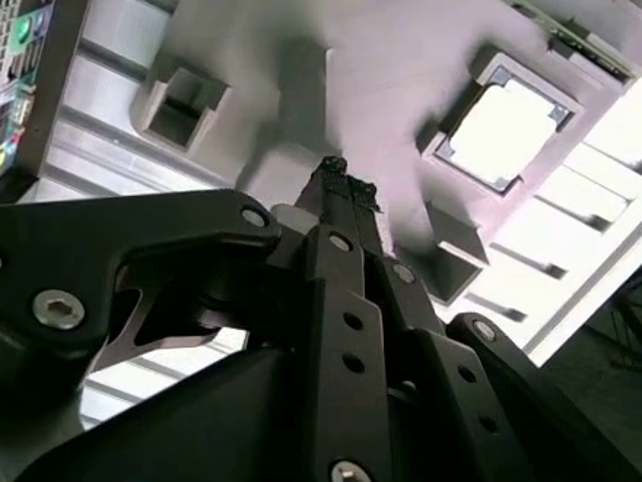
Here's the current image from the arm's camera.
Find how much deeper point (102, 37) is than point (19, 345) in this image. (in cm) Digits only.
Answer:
22.9
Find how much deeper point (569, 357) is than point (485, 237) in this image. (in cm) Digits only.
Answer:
117.9
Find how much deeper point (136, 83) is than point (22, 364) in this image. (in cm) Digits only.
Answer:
24.1
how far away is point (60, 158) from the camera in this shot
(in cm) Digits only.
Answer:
32.9
